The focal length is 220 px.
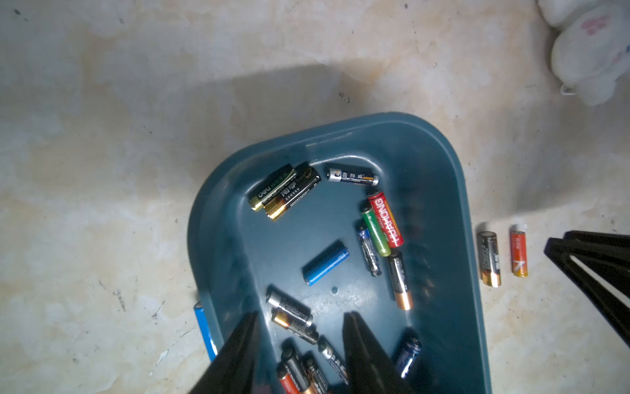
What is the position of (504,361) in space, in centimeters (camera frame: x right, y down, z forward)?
(21.1, 16.6, 23.6)

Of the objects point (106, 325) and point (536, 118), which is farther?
point (536, 118)

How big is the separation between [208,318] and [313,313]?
0.331ft

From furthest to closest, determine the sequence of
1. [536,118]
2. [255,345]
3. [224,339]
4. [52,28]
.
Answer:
[536,118], [52,28], [224,339], [255,345]

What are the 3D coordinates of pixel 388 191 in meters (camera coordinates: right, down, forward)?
(0.071, -0.004, 0.193)

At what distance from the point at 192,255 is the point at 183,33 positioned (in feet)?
0.50

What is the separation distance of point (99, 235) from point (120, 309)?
2.20 inches

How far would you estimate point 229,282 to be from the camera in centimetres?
14.3

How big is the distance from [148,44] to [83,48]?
0.04 m

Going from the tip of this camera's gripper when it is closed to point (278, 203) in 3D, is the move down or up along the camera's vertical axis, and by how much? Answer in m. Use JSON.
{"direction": "up", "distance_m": 0.046}

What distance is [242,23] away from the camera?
16.6cm

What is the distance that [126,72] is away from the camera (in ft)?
0.52

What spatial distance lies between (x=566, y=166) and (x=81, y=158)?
0.43 m

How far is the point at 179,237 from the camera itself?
0.17 metres

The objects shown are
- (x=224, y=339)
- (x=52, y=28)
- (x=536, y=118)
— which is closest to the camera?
(x=224, y=339)

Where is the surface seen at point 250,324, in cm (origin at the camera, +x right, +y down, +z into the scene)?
(-2.3, 4.6, 8.6)

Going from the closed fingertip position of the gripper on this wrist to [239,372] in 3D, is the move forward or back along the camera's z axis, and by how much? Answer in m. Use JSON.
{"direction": "back", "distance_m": 0.024}

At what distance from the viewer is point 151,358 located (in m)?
0.18

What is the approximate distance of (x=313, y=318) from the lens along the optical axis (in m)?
0.19

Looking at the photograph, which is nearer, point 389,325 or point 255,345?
point 255,345

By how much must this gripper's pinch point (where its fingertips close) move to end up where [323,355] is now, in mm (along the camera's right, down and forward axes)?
(13, 80, 99)

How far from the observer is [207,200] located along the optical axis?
111 mm

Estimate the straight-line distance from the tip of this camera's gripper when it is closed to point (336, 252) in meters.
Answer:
0.10

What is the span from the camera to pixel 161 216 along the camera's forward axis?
169 mm

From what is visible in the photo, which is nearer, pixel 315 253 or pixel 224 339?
pixel 224 339

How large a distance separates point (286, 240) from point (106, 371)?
6.68 inches

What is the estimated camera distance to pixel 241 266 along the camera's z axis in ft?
0.56
